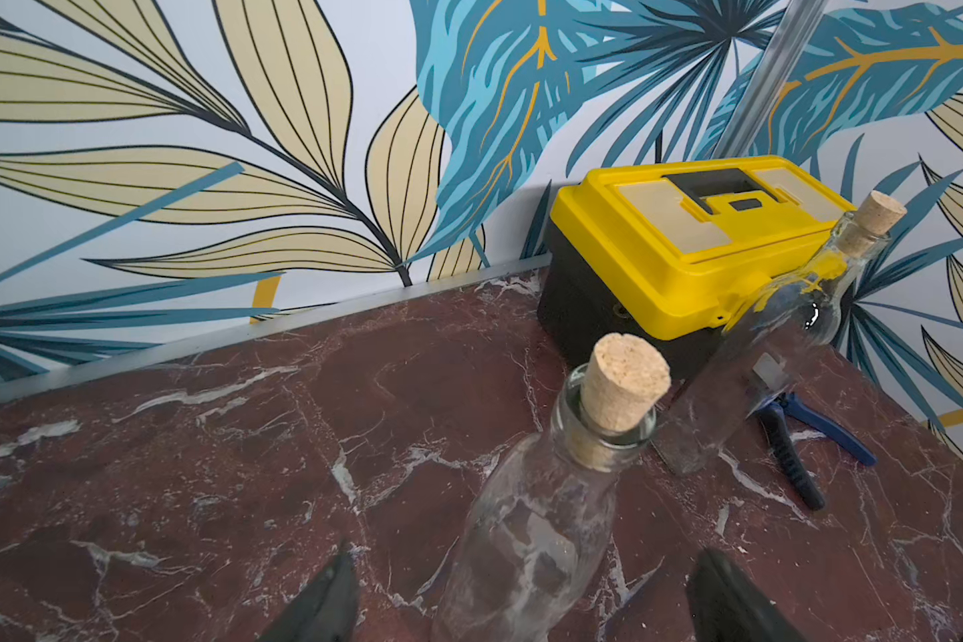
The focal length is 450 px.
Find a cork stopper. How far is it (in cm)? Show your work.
Pixel: (627, 377)
Edges: (587, 417), (650, 345)
Size in pixels = √((650 − 587)² + (417 − 345)²) = 96 px
Real size ≈ 2.7 cm
Distance from the camera = focal length × real size ÷ size in pixels = 450 × 2.7 ÷ 96 = 12.7 cm
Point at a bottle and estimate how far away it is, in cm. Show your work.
Pixel: (537, 527)
Edges: (490, 477), (607, 540)
Size in pixels = √((607 − 490)² + (540 − 477)²) = 133 px
Real size ≈ 5.1 cm
Distance from the camera = focal length × real size ÷ size in pixels = 450 × 5.1 ÷ 133 = 17.3 cm
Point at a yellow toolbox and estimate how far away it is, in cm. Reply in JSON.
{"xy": [671, 240], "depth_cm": 37.3}
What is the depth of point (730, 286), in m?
0.386
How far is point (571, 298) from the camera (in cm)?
45.4
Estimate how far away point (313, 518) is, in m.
0.336
